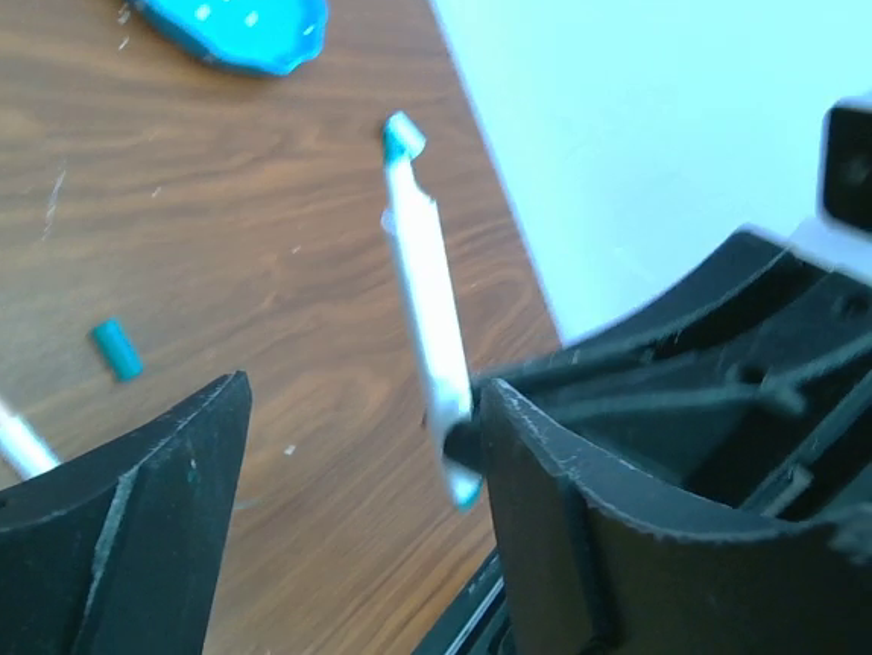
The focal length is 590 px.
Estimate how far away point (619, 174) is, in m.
0.71
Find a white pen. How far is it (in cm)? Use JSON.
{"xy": [410, 221], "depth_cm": 13.7}
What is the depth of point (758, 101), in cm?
61.1
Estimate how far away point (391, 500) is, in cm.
42.1
